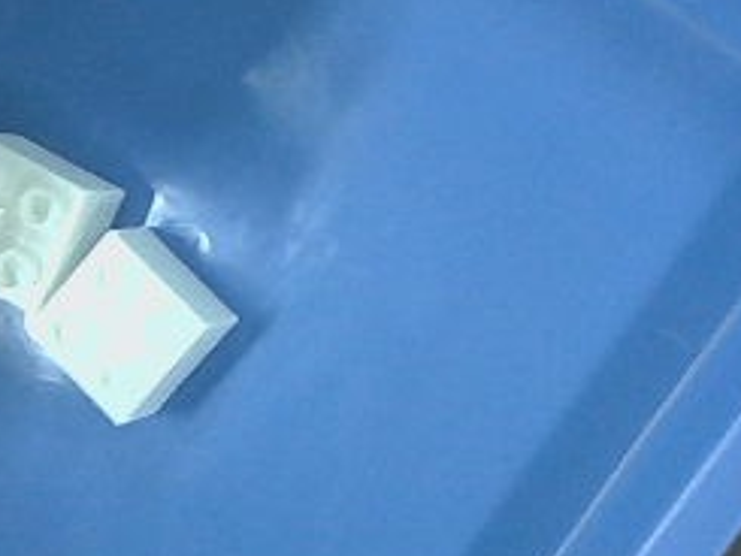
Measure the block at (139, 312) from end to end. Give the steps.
Physical size ≈ 3.6 cm
Edge pixels: (72, 380), (185, 267)
Apparent size = √((185 - 72)² + (380 - 267)²) = 160 px
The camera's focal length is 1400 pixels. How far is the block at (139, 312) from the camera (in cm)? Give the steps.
Distance = focal length · physical size / apparent size = 1400 · 3.6 / 160 = 31.5 cm
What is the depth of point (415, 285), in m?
0.316
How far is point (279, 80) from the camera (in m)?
0.321
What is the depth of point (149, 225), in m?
0.330
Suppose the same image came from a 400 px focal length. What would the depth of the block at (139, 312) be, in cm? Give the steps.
Distance = focal length · physical size / apparent size = 400 · 3.6 / 160 = 9.0 cm
